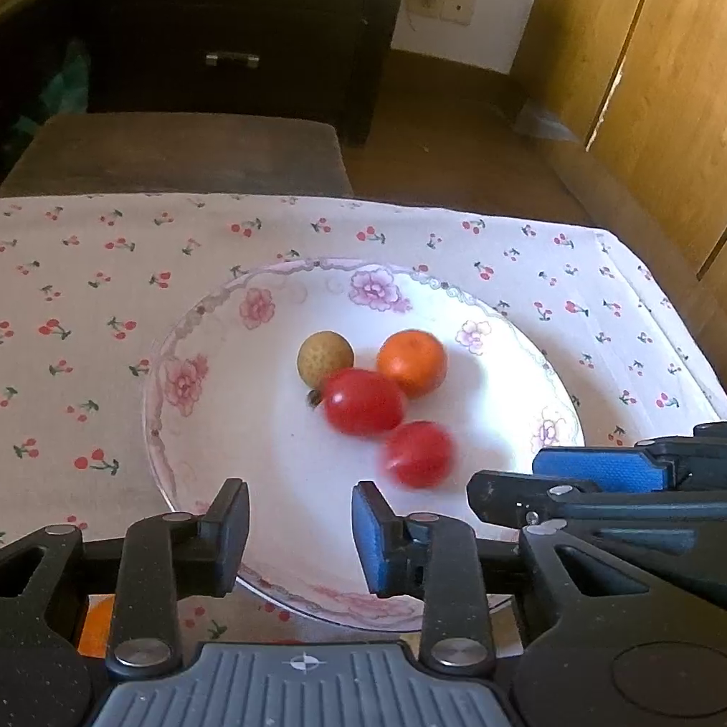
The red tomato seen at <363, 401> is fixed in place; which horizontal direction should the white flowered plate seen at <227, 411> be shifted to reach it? Right
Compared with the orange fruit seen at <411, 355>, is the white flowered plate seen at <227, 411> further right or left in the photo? Left
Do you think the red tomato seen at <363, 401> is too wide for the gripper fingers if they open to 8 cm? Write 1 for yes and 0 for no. 0
